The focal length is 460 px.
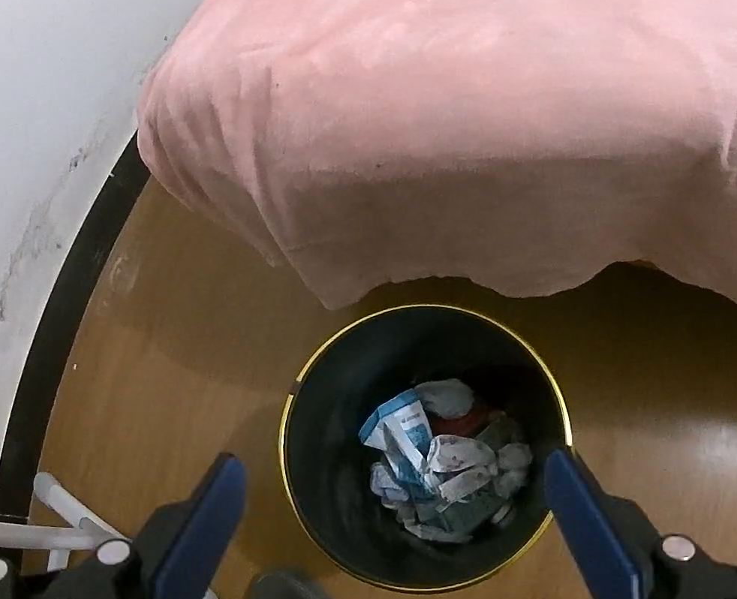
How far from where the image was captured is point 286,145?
0.330 metres

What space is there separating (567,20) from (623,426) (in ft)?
1.580

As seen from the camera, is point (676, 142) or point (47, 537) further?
point (47, 537)

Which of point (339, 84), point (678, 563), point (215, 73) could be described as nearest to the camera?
point (678, 563)

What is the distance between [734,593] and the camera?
5.2cm

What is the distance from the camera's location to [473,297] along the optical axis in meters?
0.649

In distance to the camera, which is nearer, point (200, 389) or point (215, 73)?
point (215, 73)

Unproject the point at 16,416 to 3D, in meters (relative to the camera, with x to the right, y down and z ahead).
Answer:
(-0.757, 0.226, 0.748)

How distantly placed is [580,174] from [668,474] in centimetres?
44.3

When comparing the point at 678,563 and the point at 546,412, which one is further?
the point at 546,412

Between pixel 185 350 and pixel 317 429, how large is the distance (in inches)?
17.07

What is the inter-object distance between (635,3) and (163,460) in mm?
873

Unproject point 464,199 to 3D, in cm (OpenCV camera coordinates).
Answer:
(6.6, -7.0, 31.2)

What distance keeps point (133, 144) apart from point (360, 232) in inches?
35.19

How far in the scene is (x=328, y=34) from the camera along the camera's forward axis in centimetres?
33.0

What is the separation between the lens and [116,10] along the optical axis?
81.4 centimetres

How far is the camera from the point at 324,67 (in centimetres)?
31.2

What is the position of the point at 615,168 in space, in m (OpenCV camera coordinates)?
(0.152, -0.085, 0.251)

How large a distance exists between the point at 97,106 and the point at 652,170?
108.0 centimetres

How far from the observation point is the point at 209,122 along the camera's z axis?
0.367 m

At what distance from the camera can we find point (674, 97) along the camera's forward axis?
0.214 m

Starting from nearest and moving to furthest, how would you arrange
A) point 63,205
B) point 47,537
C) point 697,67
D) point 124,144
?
1. point 697,67
2. point 47,537
3. point 63,205
4. point 124,144

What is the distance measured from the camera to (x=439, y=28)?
0.301 m
